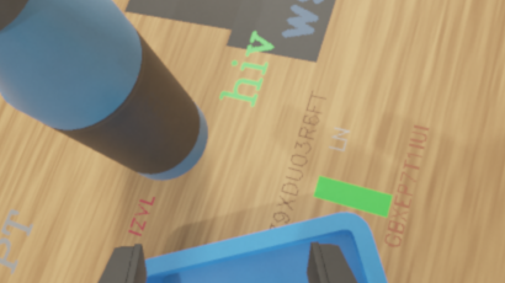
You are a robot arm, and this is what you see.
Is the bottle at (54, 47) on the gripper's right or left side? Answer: Left
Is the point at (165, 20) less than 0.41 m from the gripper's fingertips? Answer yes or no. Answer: Yes
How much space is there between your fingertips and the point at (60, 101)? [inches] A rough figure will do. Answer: 3 in
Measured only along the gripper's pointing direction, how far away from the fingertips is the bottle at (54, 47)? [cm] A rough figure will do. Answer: 4 cm
